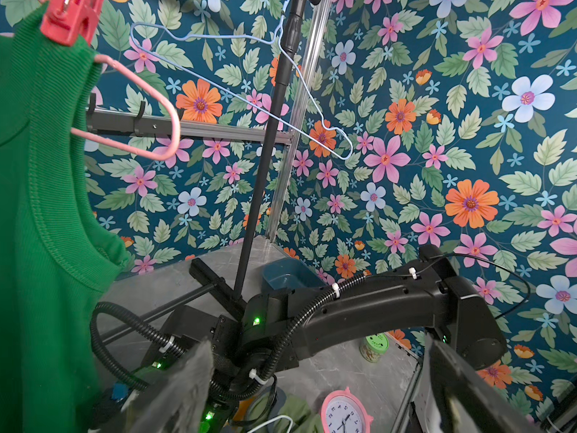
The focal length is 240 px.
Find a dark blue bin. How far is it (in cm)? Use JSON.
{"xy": [286, 273], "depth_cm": 85.3}
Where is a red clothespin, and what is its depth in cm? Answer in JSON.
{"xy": [72, 15], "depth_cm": 14.1}
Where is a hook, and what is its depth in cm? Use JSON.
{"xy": [139, 115], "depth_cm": 48.7}
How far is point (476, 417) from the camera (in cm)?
6.8
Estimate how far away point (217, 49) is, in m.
0.585
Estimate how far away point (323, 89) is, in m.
0.814
